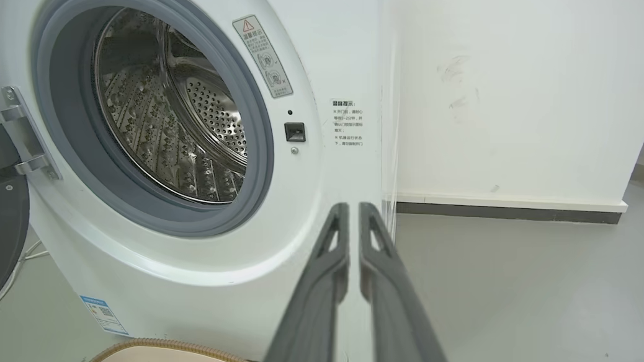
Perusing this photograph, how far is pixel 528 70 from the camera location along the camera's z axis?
29.08 inches

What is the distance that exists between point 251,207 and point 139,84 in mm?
522

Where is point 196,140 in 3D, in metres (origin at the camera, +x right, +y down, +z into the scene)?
(-0.325, -0.105, 0.827)

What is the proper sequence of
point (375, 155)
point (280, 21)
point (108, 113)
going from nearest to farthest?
point (280, 21) → point (375, 155) → point (108, 113)

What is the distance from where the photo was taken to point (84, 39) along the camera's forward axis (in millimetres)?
438

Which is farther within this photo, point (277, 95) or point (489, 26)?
point (489, 26)

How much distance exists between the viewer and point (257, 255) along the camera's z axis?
0.46 m

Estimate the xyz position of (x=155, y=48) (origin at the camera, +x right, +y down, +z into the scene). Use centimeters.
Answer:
(-37.9, -30.4, 73.4)

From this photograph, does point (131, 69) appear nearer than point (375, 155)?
No

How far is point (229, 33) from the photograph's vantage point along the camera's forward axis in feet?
1.07

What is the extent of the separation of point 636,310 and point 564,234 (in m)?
0.28

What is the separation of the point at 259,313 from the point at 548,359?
56.0cm

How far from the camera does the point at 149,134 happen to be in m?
0.75

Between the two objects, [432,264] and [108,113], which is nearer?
[108,113]

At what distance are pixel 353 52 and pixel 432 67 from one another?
0.62 metres

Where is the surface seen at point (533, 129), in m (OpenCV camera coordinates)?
(0.583, -0.143, 0.794)

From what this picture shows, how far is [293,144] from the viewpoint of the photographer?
365 mm

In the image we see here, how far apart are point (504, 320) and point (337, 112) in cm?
62.0

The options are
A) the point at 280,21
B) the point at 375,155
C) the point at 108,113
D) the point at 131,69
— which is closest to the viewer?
the point at 280,21

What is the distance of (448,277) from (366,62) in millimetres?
658

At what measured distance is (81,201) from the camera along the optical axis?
51.4cm

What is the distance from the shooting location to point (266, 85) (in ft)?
1.11

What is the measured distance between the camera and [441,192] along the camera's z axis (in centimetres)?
96.0
